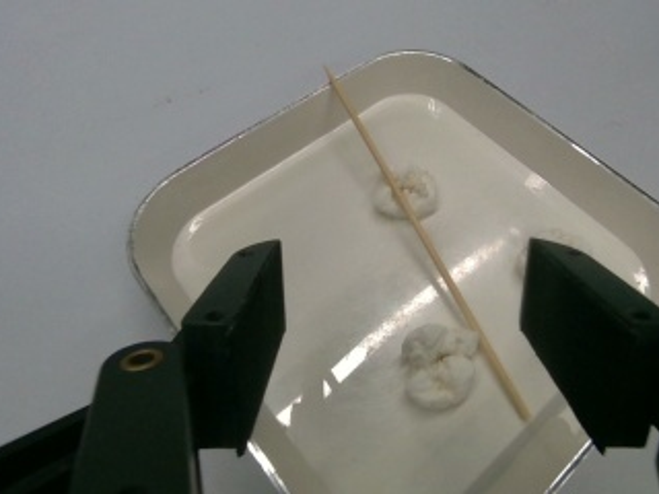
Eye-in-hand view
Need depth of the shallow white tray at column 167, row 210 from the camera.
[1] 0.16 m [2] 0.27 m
[1] 0.16 m

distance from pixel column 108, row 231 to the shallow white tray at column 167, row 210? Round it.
0.03 m.

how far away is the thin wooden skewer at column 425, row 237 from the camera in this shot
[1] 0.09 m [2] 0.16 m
[2] 0.16 m

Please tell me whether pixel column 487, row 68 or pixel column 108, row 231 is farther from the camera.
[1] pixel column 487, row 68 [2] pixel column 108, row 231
[1] pixel column 487, row 68

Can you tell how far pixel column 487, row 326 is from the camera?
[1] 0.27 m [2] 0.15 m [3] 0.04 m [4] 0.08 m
[2] 0.15 m

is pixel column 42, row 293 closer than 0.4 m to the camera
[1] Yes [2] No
[1] Yes

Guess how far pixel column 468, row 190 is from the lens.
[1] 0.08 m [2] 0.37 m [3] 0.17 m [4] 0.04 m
[3] 0.17 m

